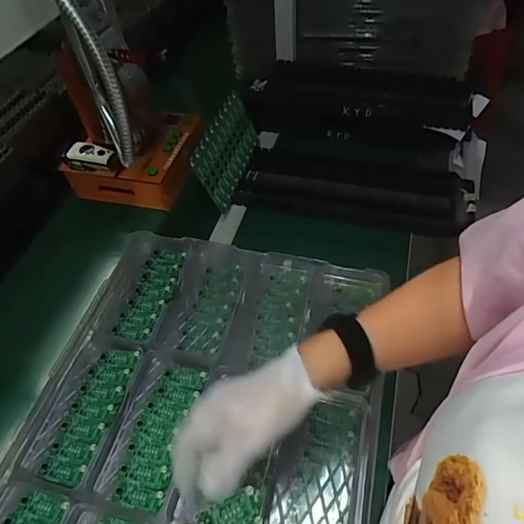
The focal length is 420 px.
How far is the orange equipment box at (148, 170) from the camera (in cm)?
85.3
